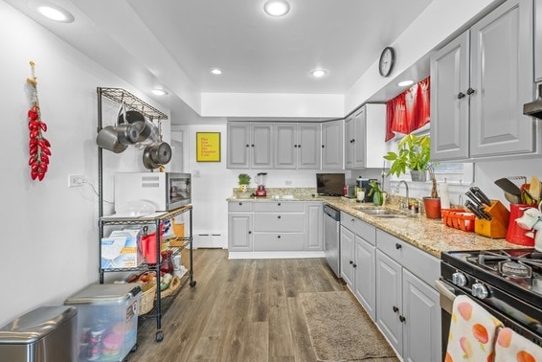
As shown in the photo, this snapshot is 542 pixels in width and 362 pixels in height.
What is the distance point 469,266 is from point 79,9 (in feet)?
7.59

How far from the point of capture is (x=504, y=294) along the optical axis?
93 cm

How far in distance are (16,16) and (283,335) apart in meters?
2.71

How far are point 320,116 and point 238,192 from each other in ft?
6.21

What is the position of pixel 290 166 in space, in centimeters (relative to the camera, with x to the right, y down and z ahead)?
(34, -25, 436)

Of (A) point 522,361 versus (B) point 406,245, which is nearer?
(A) point 522,361

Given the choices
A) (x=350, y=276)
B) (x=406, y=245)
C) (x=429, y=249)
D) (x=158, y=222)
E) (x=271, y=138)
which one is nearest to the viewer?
(x=429, y=249)

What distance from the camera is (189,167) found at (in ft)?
15.5

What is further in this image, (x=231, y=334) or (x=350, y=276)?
(x=350, y=276)

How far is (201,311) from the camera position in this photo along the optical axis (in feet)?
8.28

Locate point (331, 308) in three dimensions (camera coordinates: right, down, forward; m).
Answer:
(0.59, 1.22, 2.49)

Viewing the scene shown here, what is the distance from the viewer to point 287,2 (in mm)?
1881

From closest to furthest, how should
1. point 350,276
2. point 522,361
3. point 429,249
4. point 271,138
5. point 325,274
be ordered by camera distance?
1. point 522,361
2. point 429,249
3. point 350,276
4. point 325,274
5. point 271,138

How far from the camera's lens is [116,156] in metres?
2.39

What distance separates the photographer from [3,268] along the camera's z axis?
1410 millimetres

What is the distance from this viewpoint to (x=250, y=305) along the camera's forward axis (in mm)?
2620

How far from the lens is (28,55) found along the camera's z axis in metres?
1.54

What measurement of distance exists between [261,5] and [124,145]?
5.07 feet

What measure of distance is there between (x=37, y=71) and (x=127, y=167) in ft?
3.57

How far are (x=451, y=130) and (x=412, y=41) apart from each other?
2.98 feet

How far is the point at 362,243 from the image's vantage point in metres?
2.35

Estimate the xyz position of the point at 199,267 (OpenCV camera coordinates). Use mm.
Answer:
(-1010, 1232, 3761)
